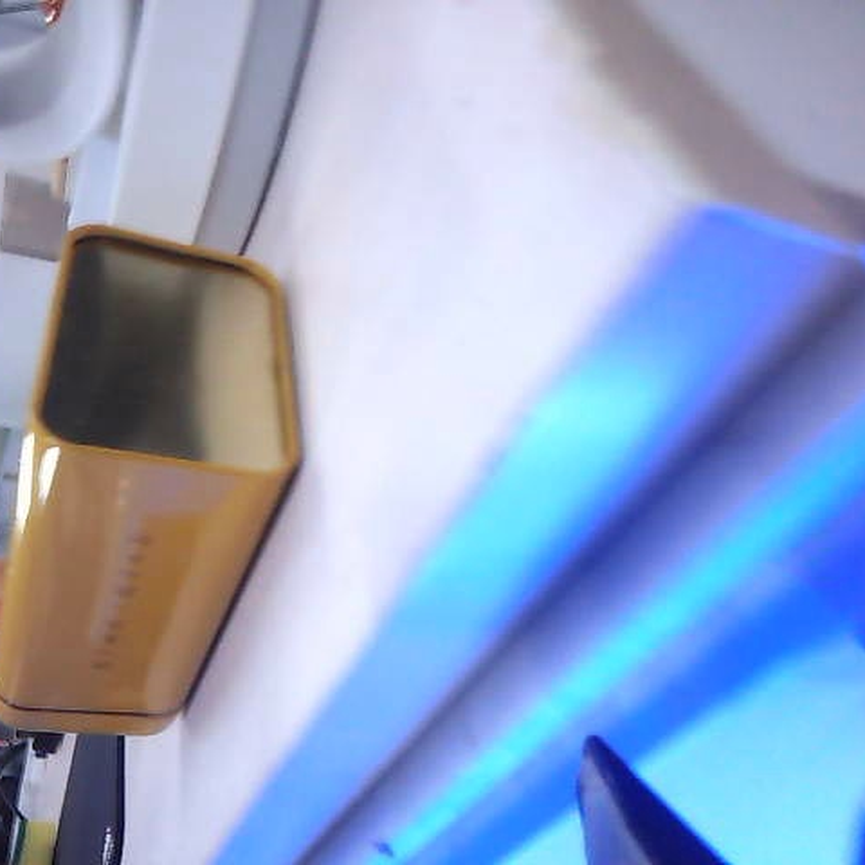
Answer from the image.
If I wanted my jaws lined up with the yellow box at column 163, row 451, how far would I slide sideways? Use a full sentence.
Answer: To be in line with the yellow box at column 163, row 451, the fingertips should slide 29 mm to the left.
Is the yellow box at column 163, row 451 beyond where the jaws end up after a 200 mm advance along their pointing direction? Return a boolean.
Answer: False
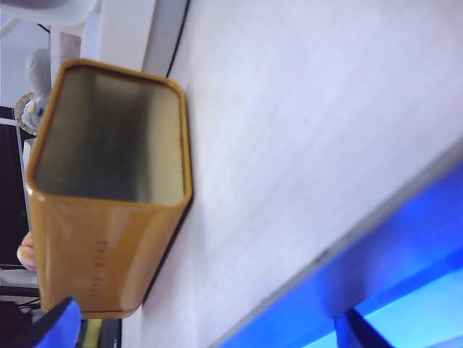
If I wanted my jaws lined up with the yellow box at column 108, row 175, how far would I slide sideways? Use a full sentence.
Answer: To be in line with the yellow box at column 108, row 175, the fingertips should slide 41 mm to the left.
Is the yellow box at column 108, row 175 beyond where the jaws end up after a 79 mm advance along their pointing direction? Return a boolean.
Answer: False
